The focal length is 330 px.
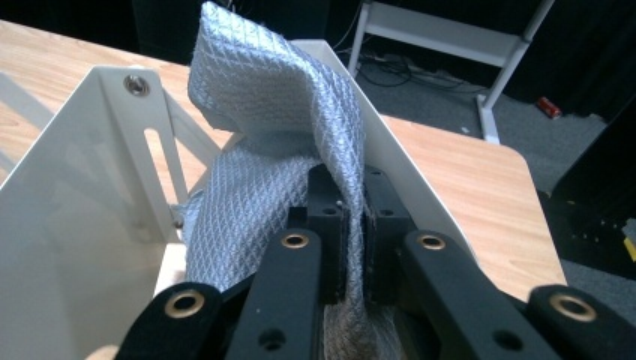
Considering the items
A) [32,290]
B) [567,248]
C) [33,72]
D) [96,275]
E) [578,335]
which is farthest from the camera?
[567,248]

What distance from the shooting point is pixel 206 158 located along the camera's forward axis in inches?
8.01

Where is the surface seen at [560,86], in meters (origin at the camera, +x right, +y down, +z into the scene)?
(1.304, -0.503, 1.736)

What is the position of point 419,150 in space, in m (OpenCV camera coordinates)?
(0.115, -0.033, 0.369)

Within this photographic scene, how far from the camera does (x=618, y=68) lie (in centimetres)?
158.7

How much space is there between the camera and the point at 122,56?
0.430m

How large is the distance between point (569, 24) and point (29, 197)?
2.055 m

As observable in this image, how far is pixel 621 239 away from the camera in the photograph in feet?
3.713

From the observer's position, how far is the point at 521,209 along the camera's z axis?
12.84 inches

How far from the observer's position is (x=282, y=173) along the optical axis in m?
0.109

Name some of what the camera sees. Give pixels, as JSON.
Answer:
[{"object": "grey quilted cloth", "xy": [276, 135]}]

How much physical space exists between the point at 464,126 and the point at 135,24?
1.468 m

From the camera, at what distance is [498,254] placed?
0.283 metres

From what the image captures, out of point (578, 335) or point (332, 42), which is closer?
point (578, 335)

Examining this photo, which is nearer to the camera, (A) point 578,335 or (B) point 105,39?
(A) point 578,335

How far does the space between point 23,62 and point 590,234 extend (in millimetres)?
1528

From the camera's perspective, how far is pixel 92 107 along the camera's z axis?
151 mm

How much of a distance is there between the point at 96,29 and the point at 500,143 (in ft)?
5.844
